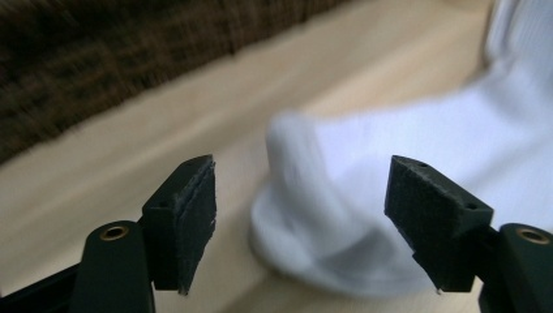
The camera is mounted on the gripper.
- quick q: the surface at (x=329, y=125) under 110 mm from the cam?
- no
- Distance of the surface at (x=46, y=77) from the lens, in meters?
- 0.111 m
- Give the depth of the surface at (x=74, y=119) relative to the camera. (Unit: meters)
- 0.130 m
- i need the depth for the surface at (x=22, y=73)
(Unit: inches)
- 4.1 in
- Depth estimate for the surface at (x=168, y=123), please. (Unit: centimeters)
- 14.1 cm
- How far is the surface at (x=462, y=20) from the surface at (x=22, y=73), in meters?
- 0.251 m
